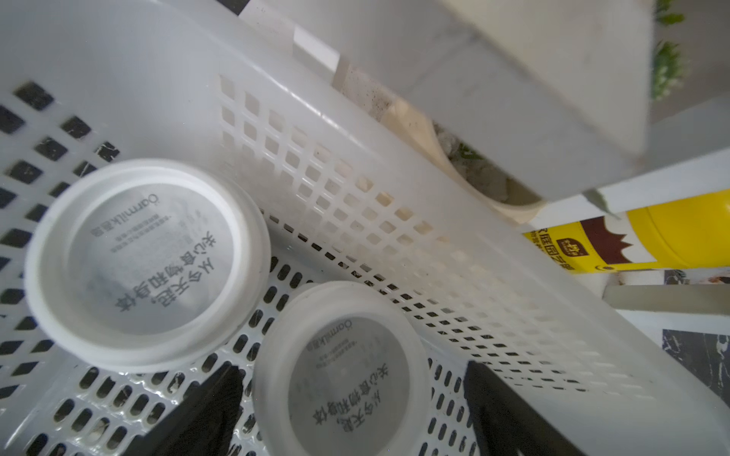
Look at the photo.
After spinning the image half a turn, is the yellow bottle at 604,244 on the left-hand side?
yes
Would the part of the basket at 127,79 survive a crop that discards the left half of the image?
no
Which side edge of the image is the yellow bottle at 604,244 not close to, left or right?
left
